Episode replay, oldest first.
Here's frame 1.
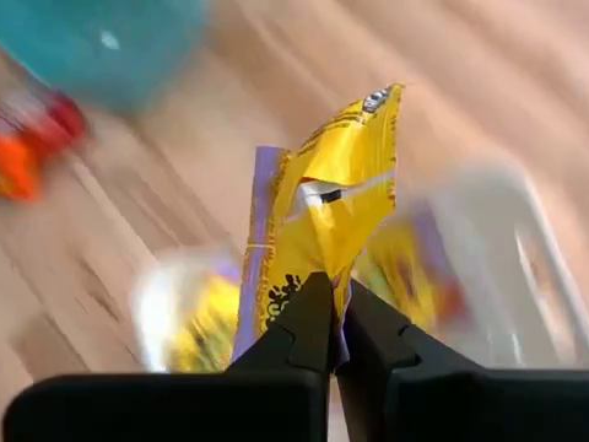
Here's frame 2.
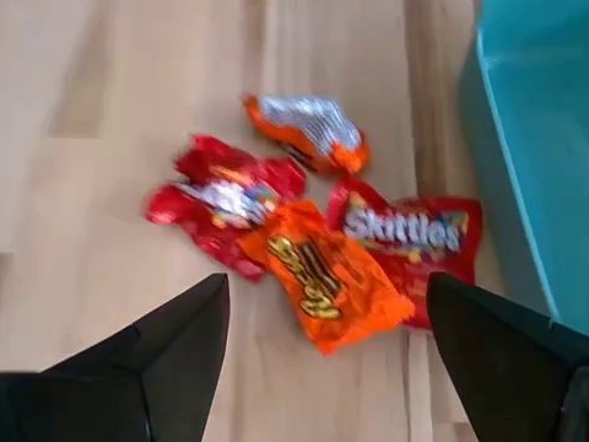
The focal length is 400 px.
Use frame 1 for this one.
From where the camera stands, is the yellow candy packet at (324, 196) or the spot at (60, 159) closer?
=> Closer: the yellow candy packet at (324, 196)
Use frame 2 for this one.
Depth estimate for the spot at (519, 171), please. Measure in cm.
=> Depth: 22 cm.
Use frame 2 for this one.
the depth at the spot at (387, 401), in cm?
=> It's roughly 19 cm from the lens.
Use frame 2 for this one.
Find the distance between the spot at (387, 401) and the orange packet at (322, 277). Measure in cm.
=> About 7 cm apart.
